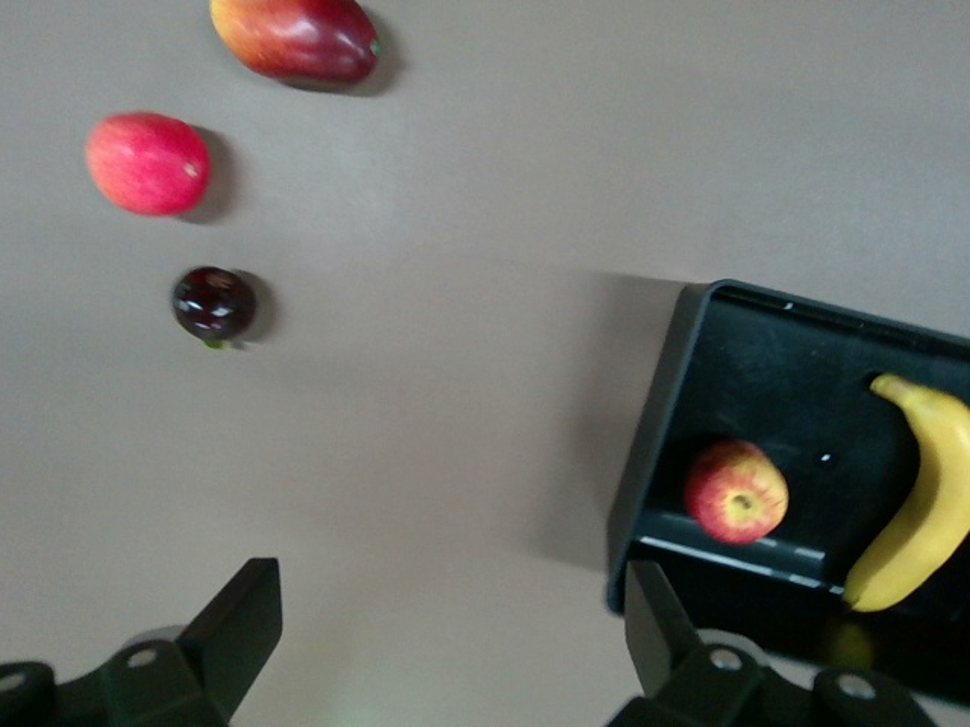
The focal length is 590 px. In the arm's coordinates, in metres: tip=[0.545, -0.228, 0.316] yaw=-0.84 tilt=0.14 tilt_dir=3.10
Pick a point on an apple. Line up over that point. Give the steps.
Apple: pixel (735, 491)
Where the gripper would land: (516, 371)
Gap right in the picture ≈ 0.159 m
Gap up in the picture ≈ -0.074 m
Picture right, in the arm's axes = (cos(yaw), sin(yaw)) = (cos(-0.84), sin(-0.84)) = (0.667, -0.745)
Picture up, in the arm's axes = (-sin(yaw), cos(yaw)) = (0.745, 0.667)
Move = gap right · picture right + gap up · picture up = 0.159 · (0.667, -0.745) + (-0.074) · (0.745, 0.667) = (0.051, -0.168) m
New position = tip + move = (0.545, -0.228) + (0.051, -0.168) = (0.596, -0.396) m
Distance to move = √(0.051² + (-0.168)²) = 0.176 m
Already lined up (within 0.02 m)? 0.176 ≥ 0.02, so no
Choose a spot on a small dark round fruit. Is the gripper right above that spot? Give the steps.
Small dark round fruit: pixel (214, 303)
Where the gripper would land: (516, 371)
Gap right in the picture ≈ -0.224 m
Gap up in the picture ≈ 0.061 m
Picture right, in the arm's axes = (cos(yaw), sin(yaw)) = (cos(-0.84), sin(-0.84)) = (0.667, -0.745)
Picture up, in the arm's axes = (-sin(yaw), cos(yaw)) = (0.745, 0.667)
Move = gap right · picture right + gap up · picture up = -0.224 · (0.667, -0.745) + 0.061 · (0.745, 0.667) = (-0.104, 0.208) m
New position = tip + move = (0.545, -0.228) + (-0.104, 0.208) = (0.441, -0.020) m
Distance to move = √((-0.104)² + 0.208²) = 0.233 m
Lined up (within 0.02 m)? 0.233 ≥ 0.02, so no
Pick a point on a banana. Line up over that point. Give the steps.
Banana: pixel (928, 529)
Where the gripper would land: (516, 371)
Gap right in the picture ≈ 0.307 m
Gap up in the picture ≈ -0.111 m
Picture right, in the arm's axes = (cos(yaw), sin(yaw)) = (cos(-0.84), sin(-0.84)) = (0.667, -0.745)
Picture up, in the arm's axes = (-sin(yaw), cos(yaw)) = (0.745, 0.667)
Move = gap right · picture right + gap up · picture up = 0.307 · (0.667, -0.745) + (-0.111) · (0.745, 0.667) = (0.122, -0.303) m
New position = tip + move = (0.545, -0.228) + (0.122, -0.303) = (0.667, -0.531) m
Distance to move = √(0.122² + (-0.303)²) = 0.327 m
Already lined up (within 0.02 m)? 0.327 ≥ 0.02, so no
